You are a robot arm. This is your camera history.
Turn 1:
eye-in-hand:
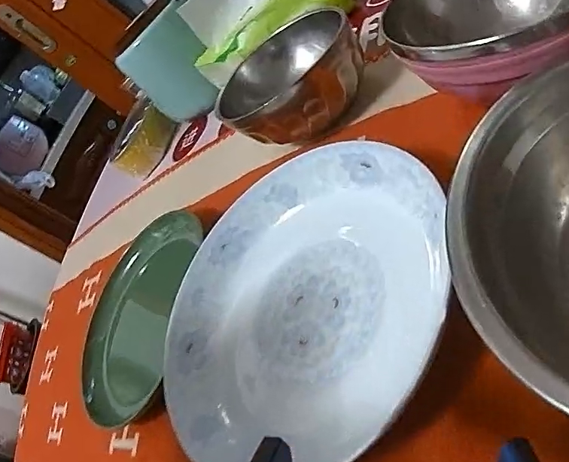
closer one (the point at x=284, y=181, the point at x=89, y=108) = The point at x=284, y=181.
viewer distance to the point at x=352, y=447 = 0.15 m.
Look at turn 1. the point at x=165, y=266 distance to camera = 0.36 m.
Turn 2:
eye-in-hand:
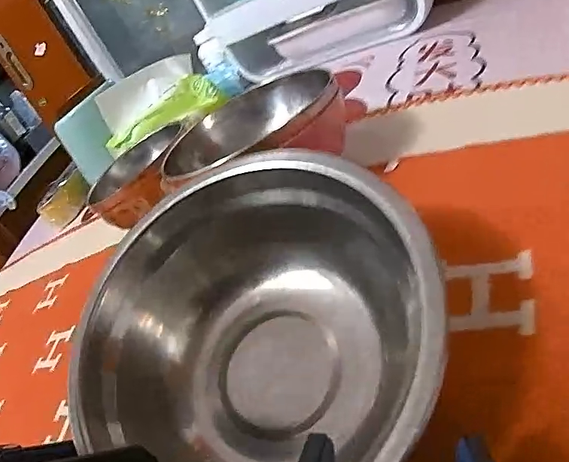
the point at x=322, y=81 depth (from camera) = 0.28 m.
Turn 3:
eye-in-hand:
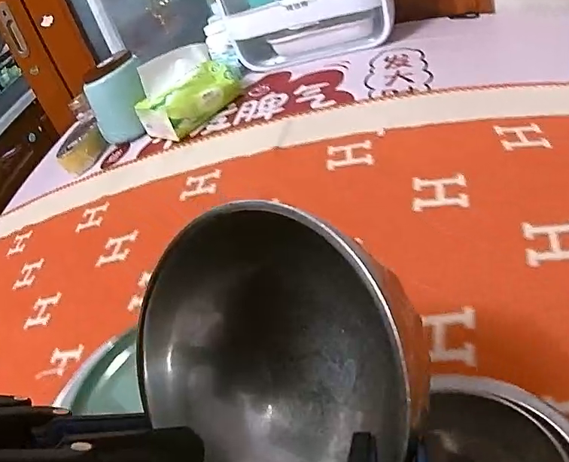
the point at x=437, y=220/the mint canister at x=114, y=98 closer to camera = The point at x=437, y=220.
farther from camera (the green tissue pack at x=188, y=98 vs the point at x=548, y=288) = The green tissue pack at x=188, y=98.
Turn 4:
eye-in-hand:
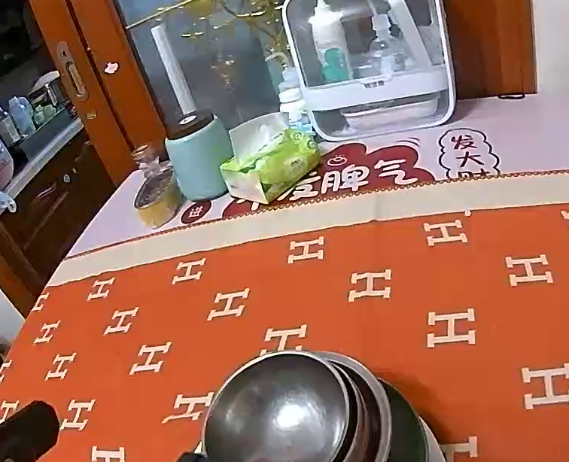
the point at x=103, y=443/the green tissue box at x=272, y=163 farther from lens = The green tissue box at x=272, y=163.
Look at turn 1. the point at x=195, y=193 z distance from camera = 0.41 m.
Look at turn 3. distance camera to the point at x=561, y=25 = 0.60 m.
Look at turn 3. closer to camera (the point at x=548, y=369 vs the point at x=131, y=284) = The point at x=548, y=369.
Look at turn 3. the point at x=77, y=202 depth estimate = 0.64 m.
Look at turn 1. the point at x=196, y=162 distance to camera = 0.45 m.
